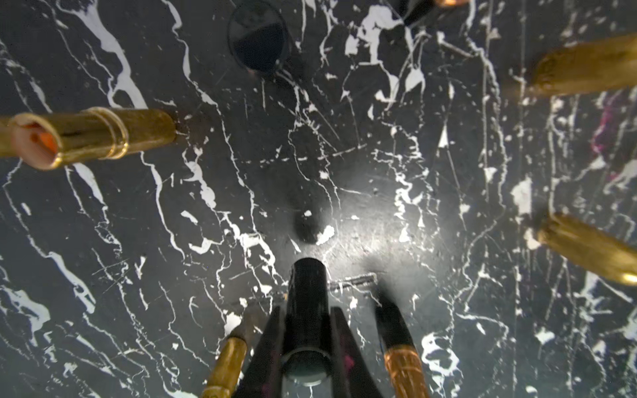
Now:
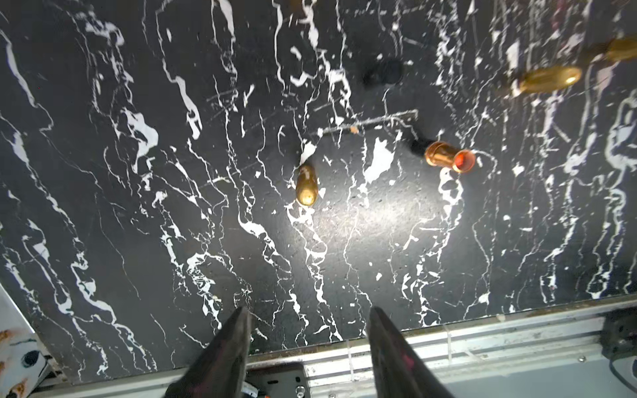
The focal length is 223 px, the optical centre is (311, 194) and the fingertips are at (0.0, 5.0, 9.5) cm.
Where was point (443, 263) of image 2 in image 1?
out of view
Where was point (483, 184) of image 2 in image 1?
[489, 353]
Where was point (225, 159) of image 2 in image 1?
[131, 331]
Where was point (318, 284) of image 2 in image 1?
out of view
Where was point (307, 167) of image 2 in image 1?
[234, 339]
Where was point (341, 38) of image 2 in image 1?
[248, 196]
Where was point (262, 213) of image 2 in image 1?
[192, 383]
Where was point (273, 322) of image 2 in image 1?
out of view
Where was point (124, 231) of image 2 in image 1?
out of view
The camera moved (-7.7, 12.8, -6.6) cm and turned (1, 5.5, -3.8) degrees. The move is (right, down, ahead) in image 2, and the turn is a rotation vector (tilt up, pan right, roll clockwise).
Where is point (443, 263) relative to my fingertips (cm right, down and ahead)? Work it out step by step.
Same point in image 1: out of view, so can't triangulate
Depth by eye ~ 26.5 cm
Right of the camera ~ 15.7 cm
Down from the camera ~ 7.7 cm
From the fingertips = (right, down, depth) - fingertips = (15.7, 7.7, 26.5) - (0.0, 5.0, 9.5) = (15.7, 2.7, 17.0) cm
Is that point where the fingertips would close? no
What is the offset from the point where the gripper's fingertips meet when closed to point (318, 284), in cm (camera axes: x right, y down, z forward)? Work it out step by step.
Same point in image 1: out of view, so can't triangulate
Depth by eye ~ 27.2 cm
Right of the camera ~ 0.8 cm
Down from the camera ~ 10.3 cm
From the fingertips = (right, down, depth) - fingertips = (0.8, 10.3, 27.2) - (0.0, 5.0, 9.5) = (0.8, 5.3, 17.7) cm
Is that point where the fingertips would close? no
